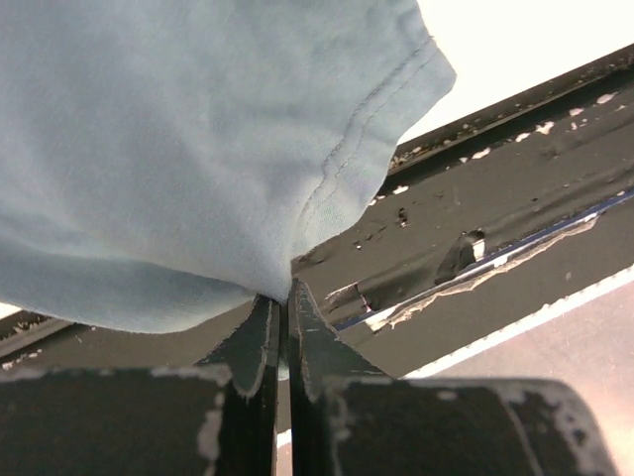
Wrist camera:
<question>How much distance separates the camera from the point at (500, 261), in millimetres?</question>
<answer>233 millimetres</answer>
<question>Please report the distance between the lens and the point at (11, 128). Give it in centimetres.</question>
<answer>14 centimetres</answer>
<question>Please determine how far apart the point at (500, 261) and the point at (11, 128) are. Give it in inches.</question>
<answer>9 inches</answer>
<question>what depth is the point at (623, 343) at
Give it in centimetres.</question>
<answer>31 centimetres</answer>
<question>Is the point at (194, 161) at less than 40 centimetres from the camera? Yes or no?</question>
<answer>yes</answer>
